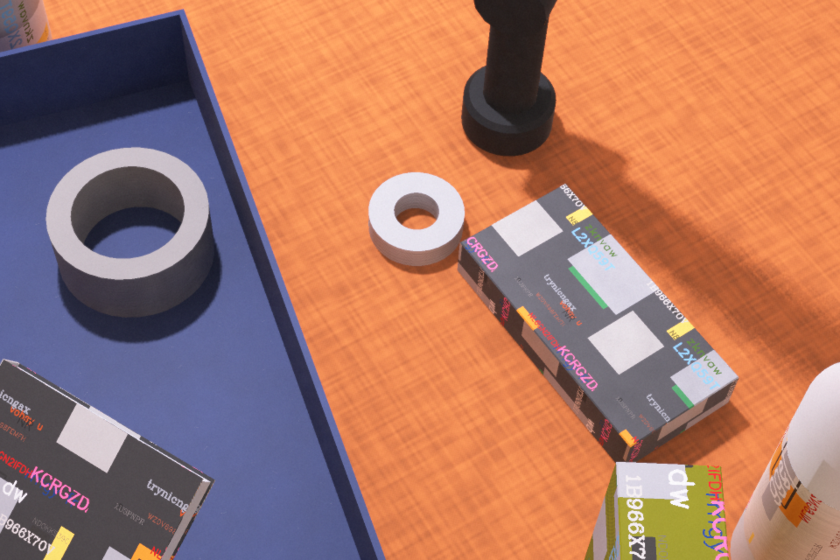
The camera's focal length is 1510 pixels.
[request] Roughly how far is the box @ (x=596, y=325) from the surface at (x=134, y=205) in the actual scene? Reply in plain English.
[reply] ~339mm
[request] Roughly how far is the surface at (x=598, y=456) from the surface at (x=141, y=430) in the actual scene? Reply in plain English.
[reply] ~298mm
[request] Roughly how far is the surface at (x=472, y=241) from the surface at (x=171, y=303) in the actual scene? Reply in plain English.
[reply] ~209mm
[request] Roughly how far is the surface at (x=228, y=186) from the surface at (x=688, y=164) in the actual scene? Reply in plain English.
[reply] ~337mm
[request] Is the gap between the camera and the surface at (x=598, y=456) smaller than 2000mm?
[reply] yep
